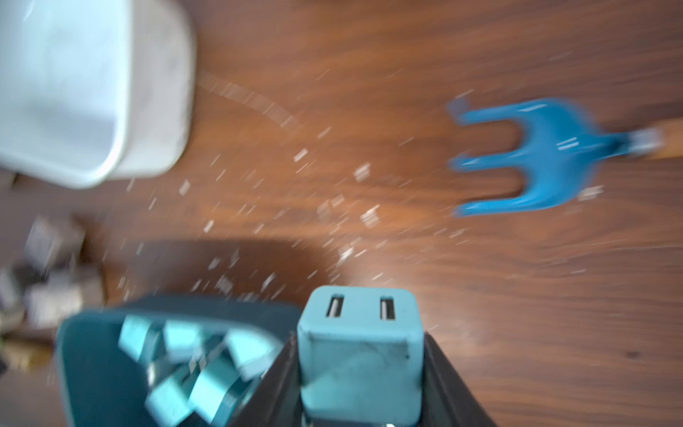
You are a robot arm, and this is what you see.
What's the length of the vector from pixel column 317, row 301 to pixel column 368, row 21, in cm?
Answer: 20.0 cm.
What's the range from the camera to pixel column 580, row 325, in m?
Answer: 0.180 m.
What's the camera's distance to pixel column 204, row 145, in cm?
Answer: 23.6 cm.
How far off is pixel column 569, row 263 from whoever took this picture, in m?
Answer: 0.177 m.
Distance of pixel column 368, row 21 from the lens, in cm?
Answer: 18.8 cm.
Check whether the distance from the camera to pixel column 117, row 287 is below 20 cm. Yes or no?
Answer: No.
